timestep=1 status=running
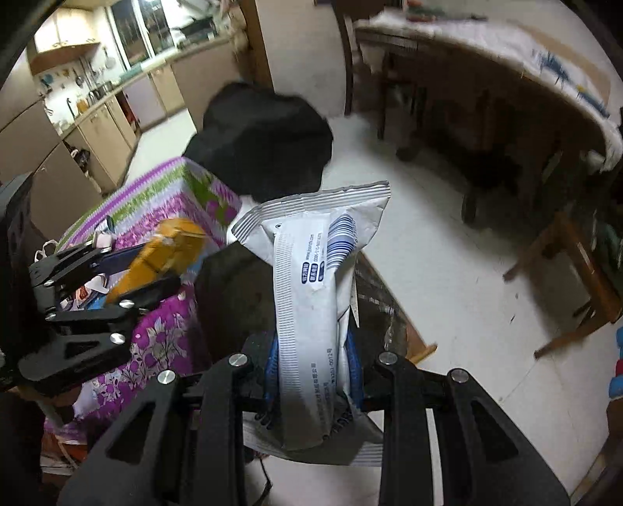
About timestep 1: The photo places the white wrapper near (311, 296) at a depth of 97 millimetres.
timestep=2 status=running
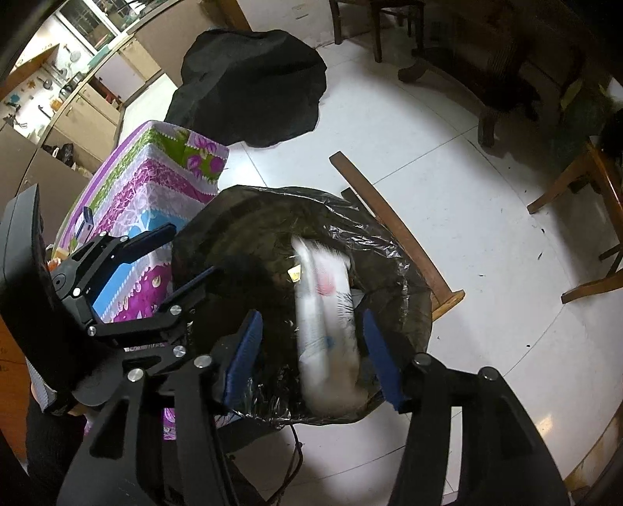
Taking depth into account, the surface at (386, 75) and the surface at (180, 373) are 1314 millimetres apart.
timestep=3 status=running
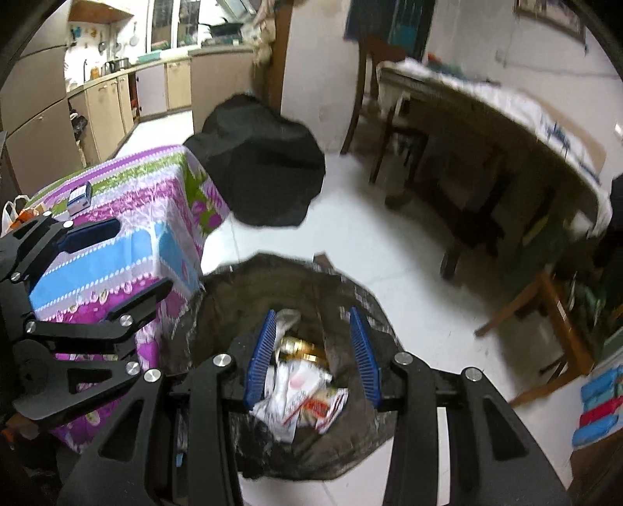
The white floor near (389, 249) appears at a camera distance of 1036 millimetres.
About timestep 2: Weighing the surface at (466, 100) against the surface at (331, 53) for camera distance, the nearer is the surface at (466, 100).
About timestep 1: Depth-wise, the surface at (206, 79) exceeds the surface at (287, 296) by 1059 millimetres.
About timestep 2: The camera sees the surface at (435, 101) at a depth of 790 millimetres.
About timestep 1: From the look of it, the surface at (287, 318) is 96 millimetres from the camera.
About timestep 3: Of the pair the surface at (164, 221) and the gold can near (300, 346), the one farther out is the gold can near (300, 346).
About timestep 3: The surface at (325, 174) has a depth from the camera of 1369 millimetres.
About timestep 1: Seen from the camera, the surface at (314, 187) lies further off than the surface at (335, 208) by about 958 millimetres.
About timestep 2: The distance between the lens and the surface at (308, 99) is 898 millimetres.
